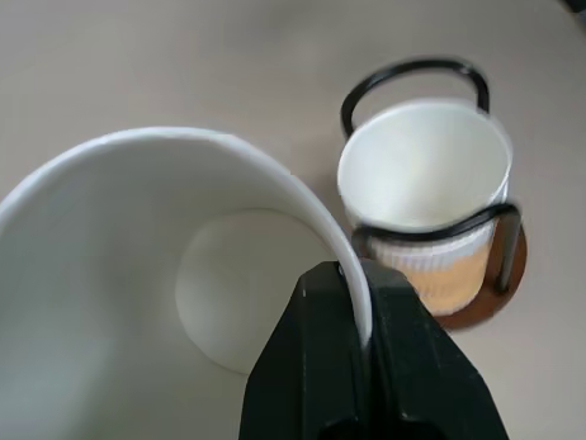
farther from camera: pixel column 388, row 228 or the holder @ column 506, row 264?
The holder @ column 506, row 264.
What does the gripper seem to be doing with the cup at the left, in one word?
Holding
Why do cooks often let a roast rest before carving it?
To keep its juices in
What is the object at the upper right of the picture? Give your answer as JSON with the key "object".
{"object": "a white and orange cup in a holder with black wire loops and a round brown base"}
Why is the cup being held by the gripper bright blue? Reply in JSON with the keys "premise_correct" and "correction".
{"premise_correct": false, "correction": "The cup in the gripper is white, not bright blue."}
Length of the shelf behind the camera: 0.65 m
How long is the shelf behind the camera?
0.65 m
